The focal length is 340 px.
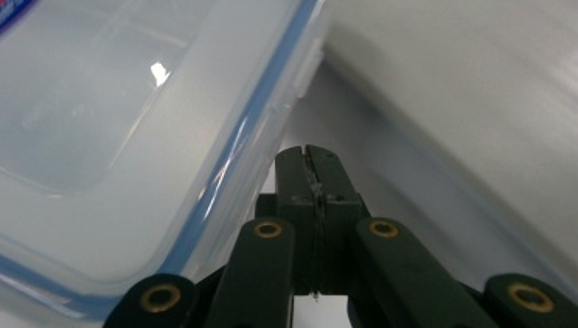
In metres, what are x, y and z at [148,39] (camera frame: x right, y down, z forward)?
(-0.076, -0.067, 0.176)

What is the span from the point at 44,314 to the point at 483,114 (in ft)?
0.64

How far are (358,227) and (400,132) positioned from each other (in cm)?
9.8

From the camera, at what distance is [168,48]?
0.17 m

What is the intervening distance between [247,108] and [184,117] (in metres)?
0.03

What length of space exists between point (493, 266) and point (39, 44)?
0.24m

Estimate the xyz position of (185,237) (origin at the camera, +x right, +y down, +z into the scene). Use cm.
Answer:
(-4.0, 2.8, 12.9)

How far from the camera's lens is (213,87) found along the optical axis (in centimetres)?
16.7

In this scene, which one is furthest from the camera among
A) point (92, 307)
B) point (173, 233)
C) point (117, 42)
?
point (117, 42)

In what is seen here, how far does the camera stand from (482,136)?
0.15 m

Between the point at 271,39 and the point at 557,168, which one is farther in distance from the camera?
the point at 271,39

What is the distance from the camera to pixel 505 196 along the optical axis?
0.14 m

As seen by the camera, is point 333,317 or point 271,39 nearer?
point 333,317

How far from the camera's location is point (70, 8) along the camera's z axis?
18.1cm

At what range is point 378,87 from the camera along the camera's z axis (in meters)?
0.15

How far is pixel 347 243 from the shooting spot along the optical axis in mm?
78

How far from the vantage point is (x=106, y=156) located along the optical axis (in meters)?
0.15

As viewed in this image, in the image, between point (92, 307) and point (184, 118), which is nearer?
point (92, 307)

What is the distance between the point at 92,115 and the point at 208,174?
6.7 cm

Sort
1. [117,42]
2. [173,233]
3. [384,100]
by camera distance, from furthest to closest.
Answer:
[117,42] > [384,100] > [173,233]

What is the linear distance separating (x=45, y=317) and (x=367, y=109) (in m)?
0.16

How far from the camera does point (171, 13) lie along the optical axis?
184 millimetres

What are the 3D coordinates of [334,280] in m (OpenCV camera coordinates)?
(0.011, 0.027, 0.080)
